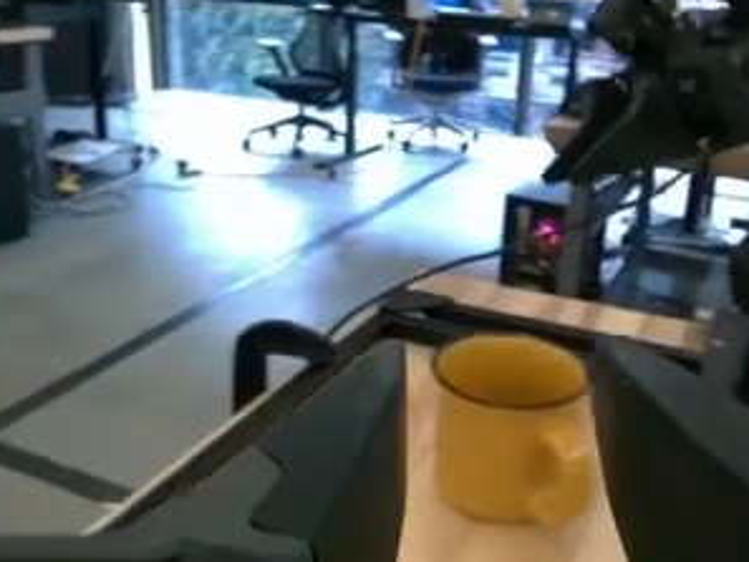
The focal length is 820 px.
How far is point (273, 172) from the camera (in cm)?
458.6
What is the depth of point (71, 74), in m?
4.632
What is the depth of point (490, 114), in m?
5.073
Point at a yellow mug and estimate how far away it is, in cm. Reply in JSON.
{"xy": [510, 409], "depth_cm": 51.9}
